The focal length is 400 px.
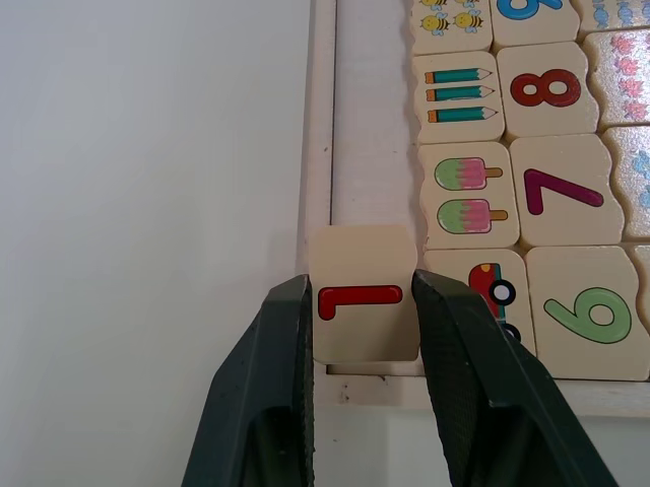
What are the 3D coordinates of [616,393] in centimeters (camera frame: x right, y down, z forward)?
(7.3, 3.8, 10.0)

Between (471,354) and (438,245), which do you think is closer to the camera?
(471,354)

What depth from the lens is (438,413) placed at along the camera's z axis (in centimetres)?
8.2

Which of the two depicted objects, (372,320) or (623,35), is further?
(623,35)

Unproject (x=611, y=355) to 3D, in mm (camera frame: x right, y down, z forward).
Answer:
(73, 29, 102)

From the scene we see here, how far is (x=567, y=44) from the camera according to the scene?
13.2 cm

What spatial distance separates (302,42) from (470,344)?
13.3 centimetres

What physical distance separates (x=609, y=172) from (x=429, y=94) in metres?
0.060

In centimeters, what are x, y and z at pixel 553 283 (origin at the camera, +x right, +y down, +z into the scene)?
(6.2, 1.1, 10.9)

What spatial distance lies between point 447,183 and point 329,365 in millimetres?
65

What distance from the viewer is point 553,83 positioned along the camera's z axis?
128mm

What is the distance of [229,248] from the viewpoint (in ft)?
0.431

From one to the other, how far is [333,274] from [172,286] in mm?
61

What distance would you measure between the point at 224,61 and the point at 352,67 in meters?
0.052

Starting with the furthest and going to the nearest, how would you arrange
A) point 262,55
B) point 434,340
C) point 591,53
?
point 262,55 > point 591,53 > point 434,340

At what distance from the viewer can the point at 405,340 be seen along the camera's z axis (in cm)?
9.5

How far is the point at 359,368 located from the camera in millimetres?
111

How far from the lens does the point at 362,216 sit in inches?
4.97

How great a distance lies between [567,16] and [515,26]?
0.057 feet

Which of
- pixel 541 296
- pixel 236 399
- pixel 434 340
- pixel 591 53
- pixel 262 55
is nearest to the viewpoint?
pixel 236 399

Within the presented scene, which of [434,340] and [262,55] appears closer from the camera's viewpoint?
[434,340]

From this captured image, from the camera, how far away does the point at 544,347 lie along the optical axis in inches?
4.11

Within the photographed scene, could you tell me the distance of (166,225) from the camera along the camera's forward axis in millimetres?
137
